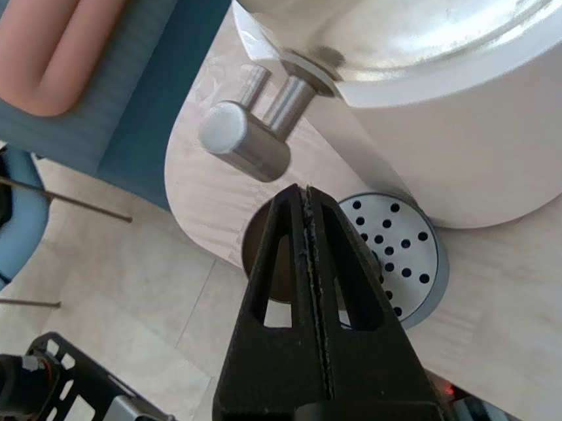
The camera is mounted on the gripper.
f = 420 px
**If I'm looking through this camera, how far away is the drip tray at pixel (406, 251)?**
34.9 cm.

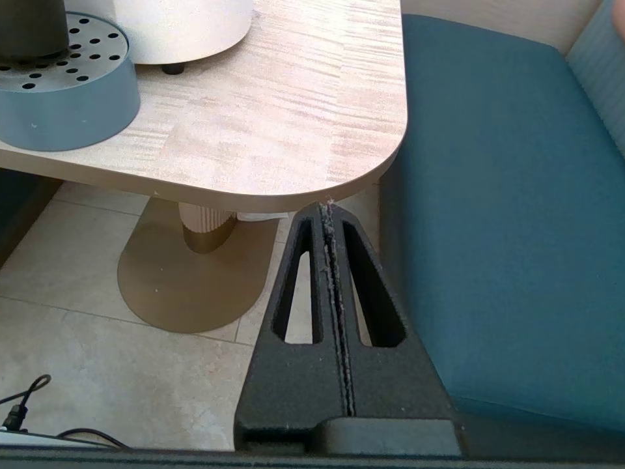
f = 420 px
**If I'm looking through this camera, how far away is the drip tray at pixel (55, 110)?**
27.2 cm.

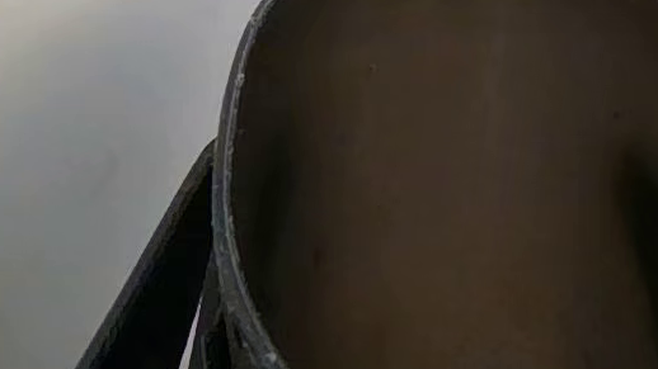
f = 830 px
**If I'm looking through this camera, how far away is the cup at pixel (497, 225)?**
14.4 cm.

